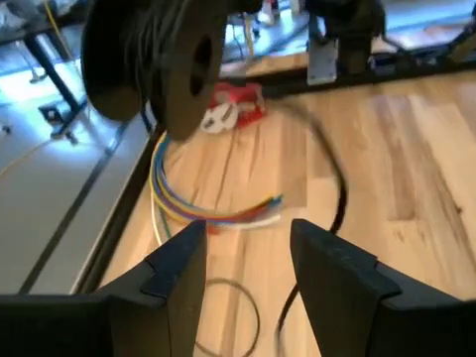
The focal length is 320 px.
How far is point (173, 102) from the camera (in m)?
0.127
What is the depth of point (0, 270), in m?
1.718
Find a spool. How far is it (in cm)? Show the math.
Position in the image: (179, 74)
Opposite edges: (81, 59), (218, 72)
Apparent span = sqrt((218 - 81)**2 + (72 - 59)**2) = 138 px
Physical span ~ 5.8 cm
Distance from the camera = focal length * physical span / apparent span = 320 * 5.8 / 138 = 13.4 cm
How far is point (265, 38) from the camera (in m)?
2.819
